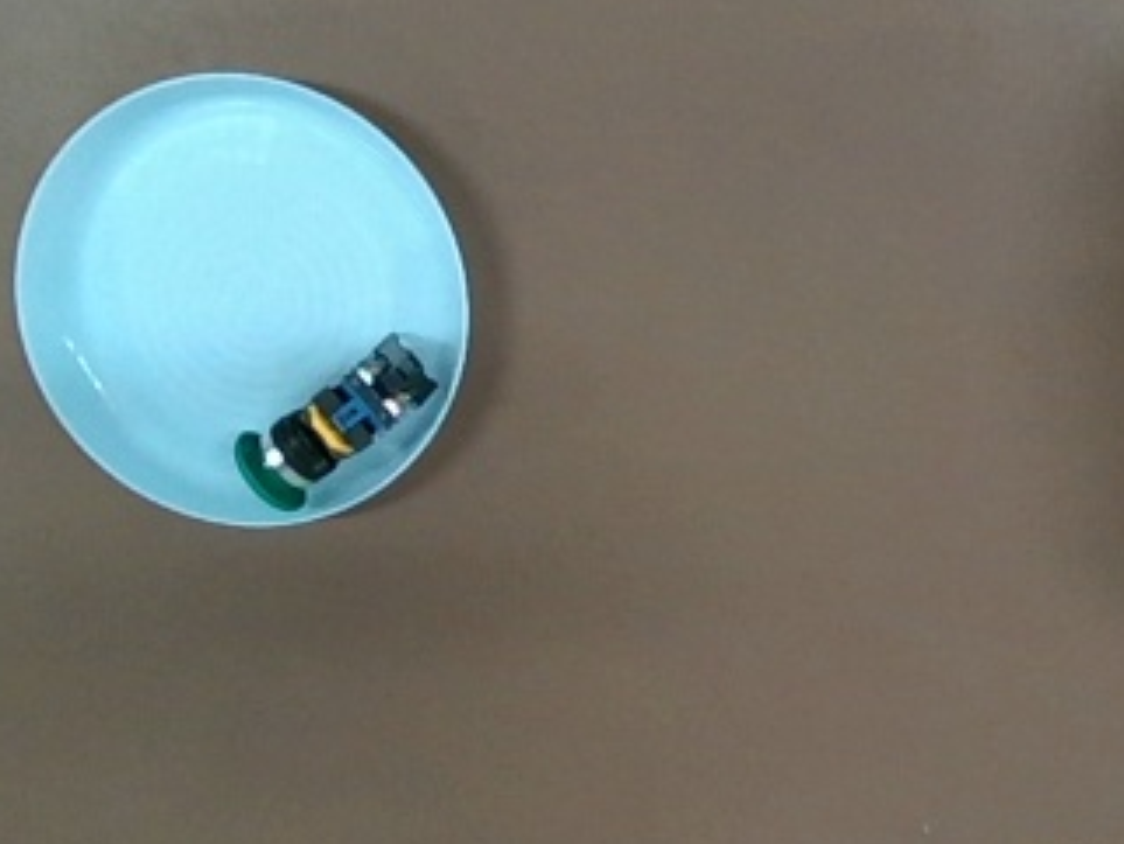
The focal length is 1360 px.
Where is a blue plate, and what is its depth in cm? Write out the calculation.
Location: (232, 236)
Edge pixels: (19, 299), (467, 299)
Apparent size = 467 - 19 = 448 px
True size: about 18.6 cm
Depth = focal length * true size / apparent size = 1360 * 18.6 / 448 = 56.5 cm
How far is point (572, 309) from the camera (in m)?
0.560
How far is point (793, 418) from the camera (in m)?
0.566
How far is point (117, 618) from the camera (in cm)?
59.6
